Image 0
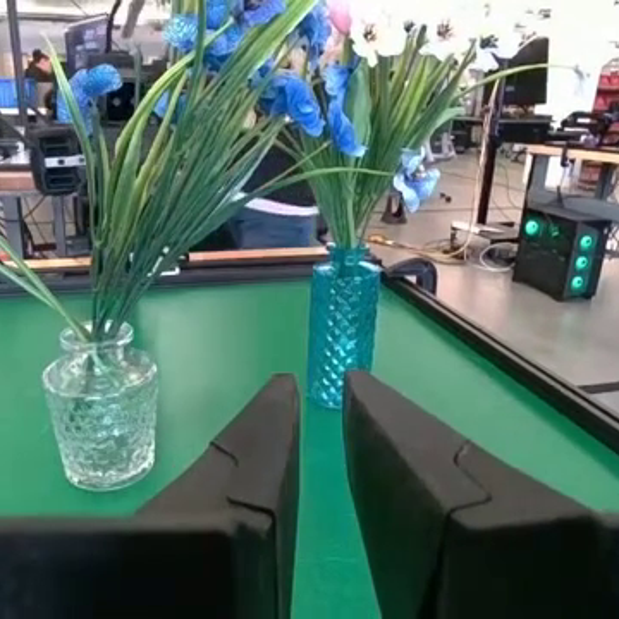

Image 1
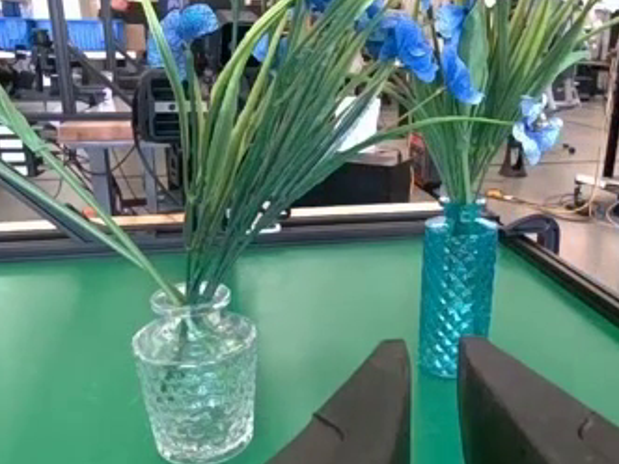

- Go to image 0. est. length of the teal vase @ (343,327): 13.0 cm
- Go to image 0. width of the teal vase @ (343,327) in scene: 4.9 cm
